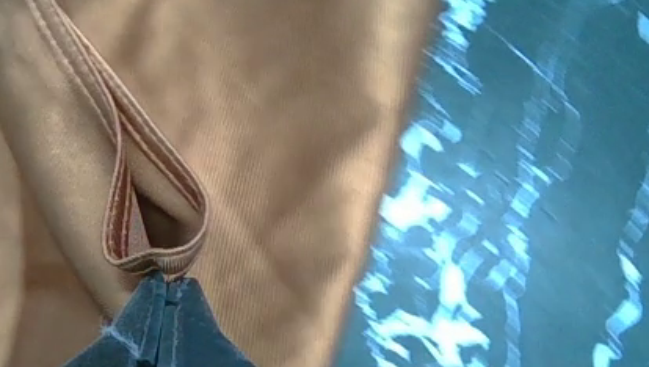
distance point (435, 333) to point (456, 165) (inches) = 2.6
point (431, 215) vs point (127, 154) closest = point (127, 154)
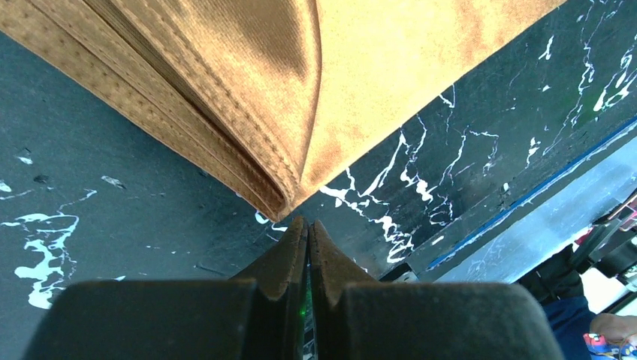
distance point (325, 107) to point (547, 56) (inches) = 5.6
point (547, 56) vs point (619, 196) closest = point (547, 56)
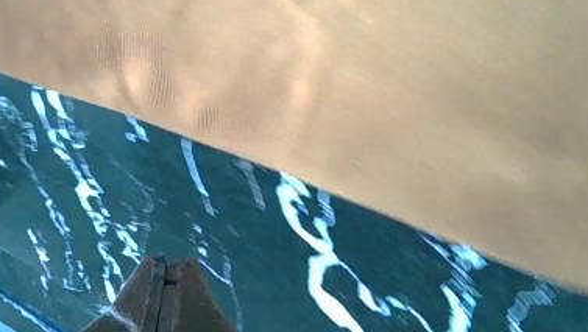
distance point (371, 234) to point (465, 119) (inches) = 2.4
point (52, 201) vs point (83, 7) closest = point (83, 7)
